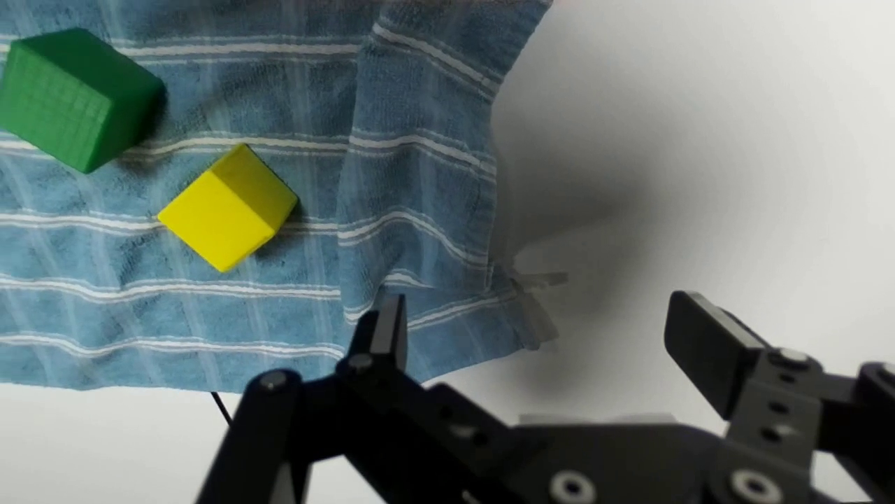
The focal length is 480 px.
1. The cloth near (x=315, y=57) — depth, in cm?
27.2 centimeters
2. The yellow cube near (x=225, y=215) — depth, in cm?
27.5 centimeters
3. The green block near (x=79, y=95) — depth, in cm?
24.1 centimeters
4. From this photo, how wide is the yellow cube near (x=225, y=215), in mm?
66 millimeters
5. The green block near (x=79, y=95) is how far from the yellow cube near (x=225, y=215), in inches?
3.5 inches
